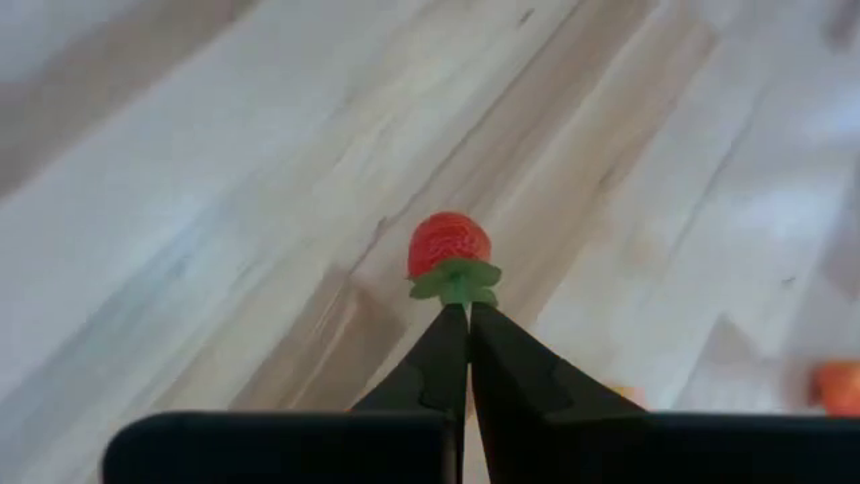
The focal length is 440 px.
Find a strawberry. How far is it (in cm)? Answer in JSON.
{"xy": [454, 274], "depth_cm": 12.7}
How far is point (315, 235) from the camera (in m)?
0.170
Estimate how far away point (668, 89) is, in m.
0.246
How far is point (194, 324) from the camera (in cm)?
15.2
